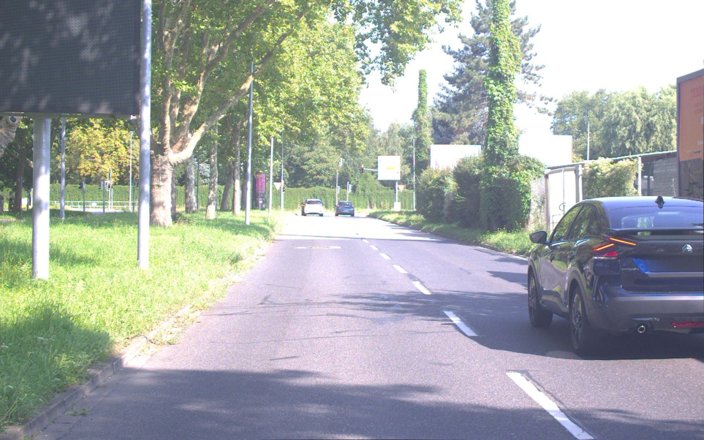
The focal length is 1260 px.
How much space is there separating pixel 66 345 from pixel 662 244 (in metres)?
5.09

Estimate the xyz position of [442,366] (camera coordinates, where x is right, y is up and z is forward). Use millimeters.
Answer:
(823, -1326, 11119)

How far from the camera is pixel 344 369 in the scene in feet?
35.9

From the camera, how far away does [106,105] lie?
16.0 m

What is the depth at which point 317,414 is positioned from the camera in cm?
866

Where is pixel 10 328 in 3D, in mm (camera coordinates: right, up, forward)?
(-2861, -947, 10599)

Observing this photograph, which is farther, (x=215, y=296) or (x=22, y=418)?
(x=215, y=296)

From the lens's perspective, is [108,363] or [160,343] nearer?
[108,363]

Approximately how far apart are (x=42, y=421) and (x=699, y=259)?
5.73 meters

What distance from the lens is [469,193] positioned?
52.6 m

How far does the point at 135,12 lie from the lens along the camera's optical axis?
16.2 metres

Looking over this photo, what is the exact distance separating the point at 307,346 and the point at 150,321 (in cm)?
170

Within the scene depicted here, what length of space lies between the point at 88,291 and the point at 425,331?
387cm

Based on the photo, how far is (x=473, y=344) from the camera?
1258 centimetres

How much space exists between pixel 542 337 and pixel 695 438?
5778 mm

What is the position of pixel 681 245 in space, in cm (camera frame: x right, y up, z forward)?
(286, -25, 1083)

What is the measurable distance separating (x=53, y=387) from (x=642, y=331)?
508 centimetres

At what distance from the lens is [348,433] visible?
7910mm

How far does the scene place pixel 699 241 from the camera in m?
10.9

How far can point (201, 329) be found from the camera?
14.1 meters

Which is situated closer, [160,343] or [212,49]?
[160,343]

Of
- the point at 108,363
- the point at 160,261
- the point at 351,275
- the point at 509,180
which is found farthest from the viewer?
the point at 509,180

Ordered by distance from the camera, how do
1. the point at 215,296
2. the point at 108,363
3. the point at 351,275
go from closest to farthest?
the point at 108,363 < the point at 215,296 < the point at 351,275
